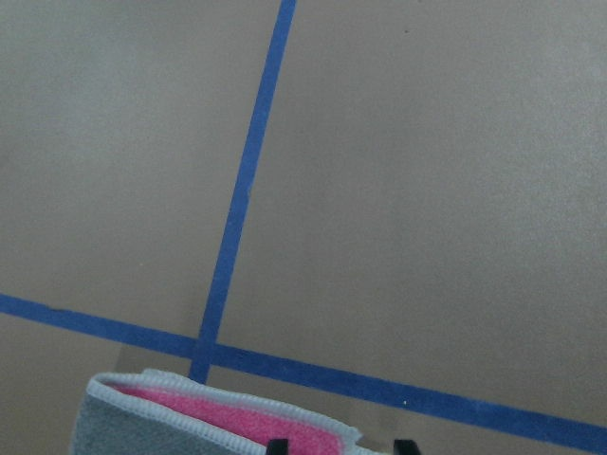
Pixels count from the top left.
| depth reading for the spot at (189, 297) (m) | 0.22 |
| direct distance the spot at (439, 94)–the spot at (290, 390) (m) | 0.16 |
| viewer distance to the spot at (300, 403) (m) | 0.19 |
| the spot at (439, 94) depth value (m) | 0.22 |
